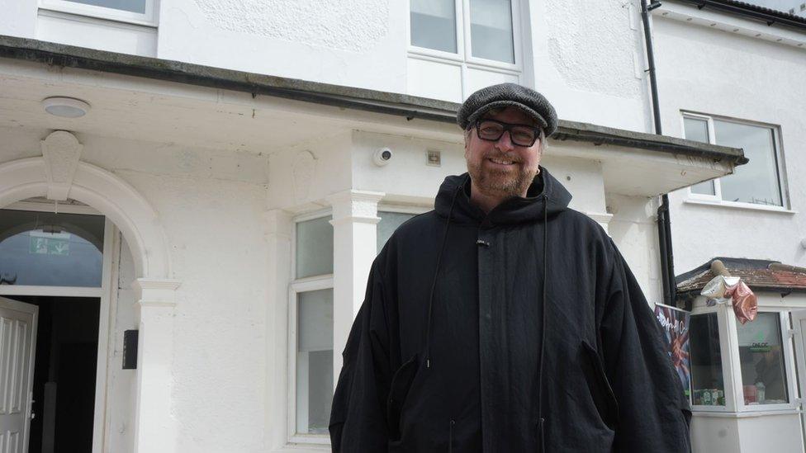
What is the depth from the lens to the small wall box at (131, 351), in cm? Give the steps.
Edges: (131, 329), (129, 369)
Physical size across the view ≈ 32.6 cm
Size in the image = √((131 - 129)² + (369 - 329)²) = 40 px
Focal length ≈ 770 px
Depth = focal length × physical size / size in the image = 770 × 32.6 / 40 = 627.5 cm
